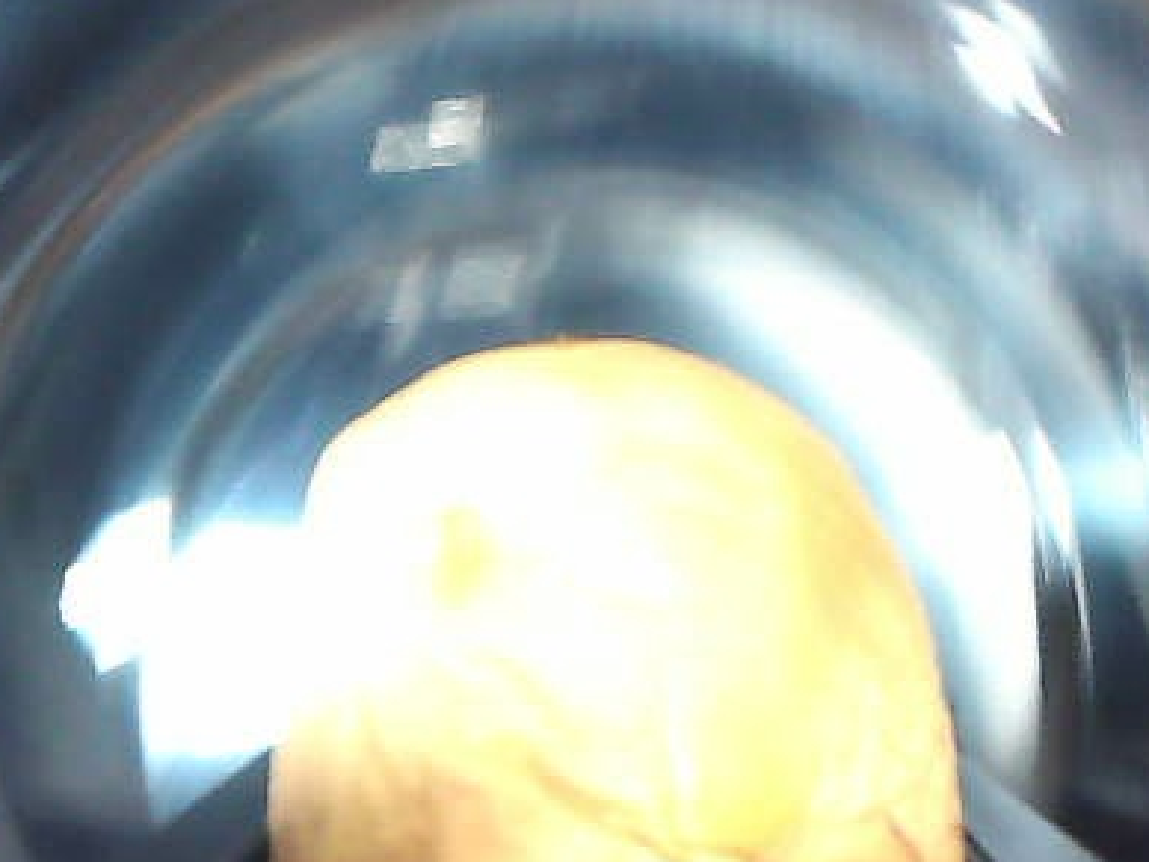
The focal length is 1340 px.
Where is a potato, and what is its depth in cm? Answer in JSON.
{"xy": [620, 771], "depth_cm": 8.3}
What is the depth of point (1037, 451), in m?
0.192
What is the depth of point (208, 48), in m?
0.159
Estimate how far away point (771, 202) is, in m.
0.187
